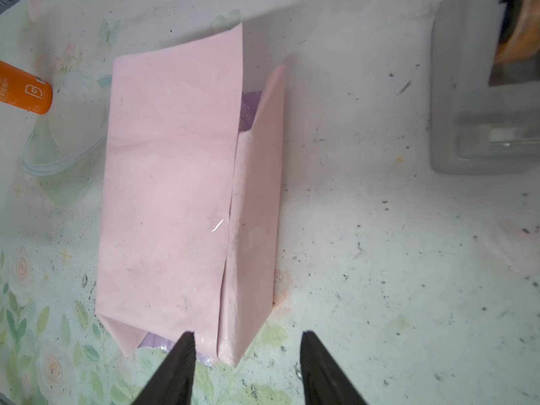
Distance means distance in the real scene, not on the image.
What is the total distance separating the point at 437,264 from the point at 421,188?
0.169 feet

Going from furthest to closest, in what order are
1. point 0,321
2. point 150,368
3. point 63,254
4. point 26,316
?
1. point 0,321
2. point 26,316
3. point 63,254
4. point 150,368

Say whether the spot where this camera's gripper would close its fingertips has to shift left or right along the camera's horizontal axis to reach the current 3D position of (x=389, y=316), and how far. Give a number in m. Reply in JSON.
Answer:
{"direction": "right", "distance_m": 0.101}

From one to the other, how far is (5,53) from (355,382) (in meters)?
0.752

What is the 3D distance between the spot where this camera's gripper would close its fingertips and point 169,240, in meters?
0.095

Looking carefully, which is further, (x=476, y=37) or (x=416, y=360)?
(x=416, y=360)

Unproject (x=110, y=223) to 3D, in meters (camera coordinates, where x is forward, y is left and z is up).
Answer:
(0.179, 0.136, -0.017)

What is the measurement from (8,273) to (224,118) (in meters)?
0.548

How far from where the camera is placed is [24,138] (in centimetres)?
37.3

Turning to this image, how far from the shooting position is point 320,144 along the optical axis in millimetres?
204

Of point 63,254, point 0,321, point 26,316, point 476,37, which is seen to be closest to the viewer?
point 476,37

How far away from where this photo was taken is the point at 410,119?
184mm

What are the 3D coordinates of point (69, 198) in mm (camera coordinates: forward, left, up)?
(321, 312, 5)

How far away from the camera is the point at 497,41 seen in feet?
0.449

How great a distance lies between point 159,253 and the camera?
0.159 m

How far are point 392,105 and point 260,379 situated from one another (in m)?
0.249

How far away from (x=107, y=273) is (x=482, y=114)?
281 millimetres

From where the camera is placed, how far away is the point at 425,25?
0.185 meters

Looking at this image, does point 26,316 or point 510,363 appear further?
point 26,316

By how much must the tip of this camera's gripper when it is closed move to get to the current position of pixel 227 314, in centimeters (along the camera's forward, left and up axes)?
(4.5, 1.7, -1.0)

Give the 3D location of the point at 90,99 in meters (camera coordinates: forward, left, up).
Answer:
(0.313, 0.263, 0.141)

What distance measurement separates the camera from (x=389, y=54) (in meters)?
0.192

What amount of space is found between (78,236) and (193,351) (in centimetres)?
34.3

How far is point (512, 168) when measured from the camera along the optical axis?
6.09 inches

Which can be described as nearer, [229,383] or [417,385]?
[417,385]

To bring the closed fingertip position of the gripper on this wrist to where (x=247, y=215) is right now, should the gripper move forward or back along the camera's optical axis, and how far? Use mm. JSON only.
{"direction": "forward", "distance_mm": 57}

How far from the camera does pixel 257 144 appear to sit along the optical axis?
0.151 m
